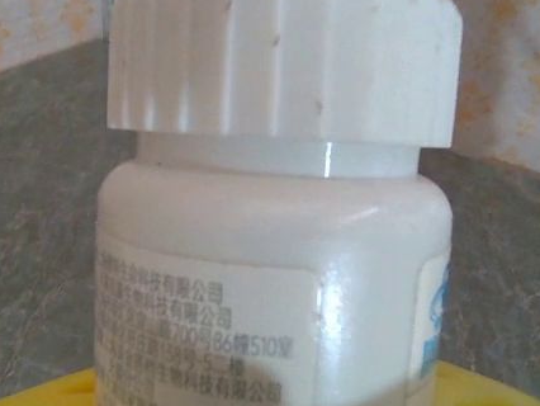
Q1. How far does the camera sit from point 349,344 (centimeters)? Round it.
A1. 5 cm

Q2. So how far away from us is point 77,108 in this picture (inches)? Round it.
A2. 20 in

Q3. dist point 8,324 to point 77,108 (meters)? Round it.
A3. 0.29 m

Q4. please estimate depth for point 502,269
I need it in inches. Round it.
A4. 16 in

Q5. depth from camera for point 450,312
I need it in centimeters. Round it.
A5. 35 cm

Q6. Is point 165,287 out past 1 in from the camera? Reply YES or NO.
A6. YES

